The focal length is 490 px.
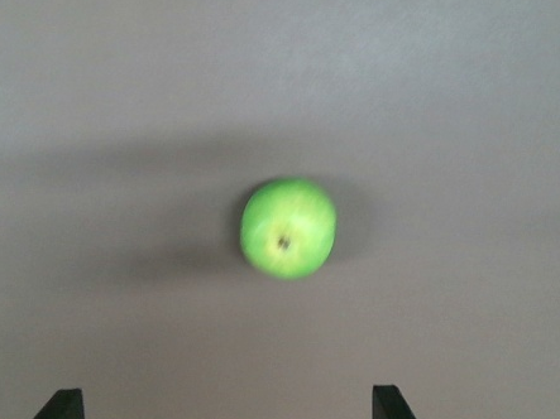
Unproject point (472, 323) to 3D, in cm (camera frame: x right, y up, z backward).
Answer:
(17.7, -10.6, -45.6)

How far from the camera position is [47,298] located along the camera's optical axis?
17.83 inches

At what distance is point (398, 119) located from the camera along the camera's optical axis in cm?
41.2

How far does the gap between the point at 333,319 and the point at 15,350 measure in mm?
311

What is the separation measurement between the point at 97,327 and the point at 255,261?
0.604 ft

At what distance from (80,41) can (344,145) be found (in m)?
0.236

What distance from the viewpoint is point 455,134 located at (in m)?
0.414

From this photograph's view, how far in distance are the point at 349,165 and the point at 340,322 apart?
14.7 cm

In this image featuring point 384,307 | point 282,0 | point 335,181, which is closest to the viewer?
point 282,0

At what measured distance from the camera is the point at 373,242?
0.438m

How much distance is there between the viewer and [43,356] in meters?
0.467

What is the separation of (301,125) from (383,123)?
2.69 inches

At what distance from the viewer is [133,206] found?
0.431m

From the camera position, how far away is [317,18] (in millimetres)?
393

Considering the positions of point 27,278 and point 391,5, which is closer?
point 391,5

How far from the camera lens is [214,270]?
0.445 meters

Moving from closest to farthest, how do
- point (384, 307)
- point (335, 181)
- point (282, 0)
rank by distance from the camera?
point (282, 0) < point (335, 181) < point (384, 307)

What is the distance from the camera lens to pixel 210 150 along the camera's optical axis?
0.419 metres

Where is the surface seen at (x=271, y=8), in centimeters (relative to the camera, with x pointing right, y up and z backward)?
(-0.7, 16.1, -39.1)

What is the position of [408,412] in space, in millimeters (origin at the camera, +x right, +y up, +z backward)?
(34, -54, -130)

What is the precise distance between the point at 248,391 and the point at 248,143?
0.795 ft

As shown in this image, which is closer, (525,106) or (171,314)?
(525,106)
